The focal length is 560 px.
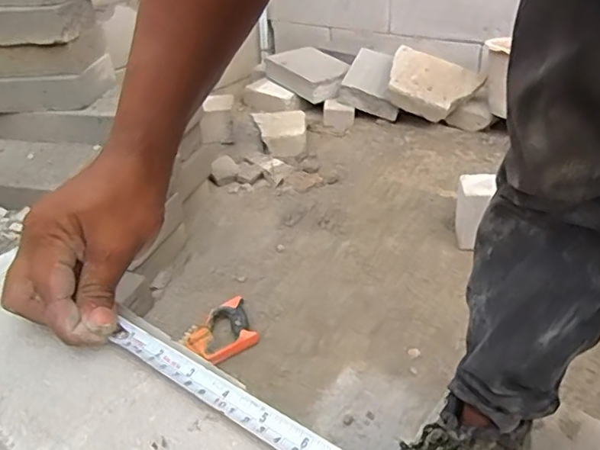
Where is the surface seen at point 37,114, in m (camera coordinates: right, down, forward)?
(-0.626, -0.264, 1.324)

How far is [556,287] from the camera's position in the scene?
0.484 m

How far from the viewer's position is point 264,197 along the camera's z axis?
1.542m

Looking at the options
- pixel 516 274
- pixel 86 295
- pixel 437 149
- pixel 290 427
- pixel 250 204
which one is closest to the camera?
pixel 290 427

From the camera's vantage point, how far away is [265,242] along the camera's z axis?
1.333 m

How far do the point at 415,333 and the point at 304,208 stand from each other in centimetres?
51.1

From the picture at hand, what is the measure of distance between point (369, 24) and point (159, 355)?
216.0cm

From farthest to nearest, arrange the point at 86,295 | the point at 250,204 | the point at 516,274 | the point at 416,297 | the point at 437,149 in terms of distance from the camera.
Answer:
the point at 437,149 → the point at 250,204 → the point at 416,297 → the point at 516,274 → the point at 86,295

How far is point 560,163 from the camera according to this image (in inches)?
15.14

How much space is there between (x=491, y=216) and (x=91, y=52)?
122.5 centimetres

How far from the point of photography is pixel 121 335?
32.4 cm

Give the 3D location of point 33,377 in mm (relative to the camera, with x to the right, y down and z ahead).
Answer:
(-149, 85, 311)

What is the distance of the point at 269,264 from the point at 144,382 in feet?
3.141

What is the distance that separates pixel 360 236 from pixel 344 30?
46.57 inches

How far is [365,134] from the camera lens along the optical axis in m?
1.899

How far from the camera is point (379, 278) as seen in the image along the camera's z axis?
119.5 centimetres

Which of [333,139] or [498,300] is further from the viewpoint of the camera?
[333,139]

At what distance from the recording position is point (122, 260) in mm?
327

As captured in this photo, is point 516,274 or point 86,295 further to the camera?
point 516,274

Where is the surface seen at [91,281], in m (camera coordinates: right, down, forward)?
(-0.121, 0.033, 0.324)

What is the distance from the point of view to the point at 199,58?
1.121 ft

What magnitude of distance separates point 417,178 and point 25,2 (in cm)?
108.4

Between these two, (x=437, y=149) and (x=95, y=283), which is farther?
(x=437, y=149)
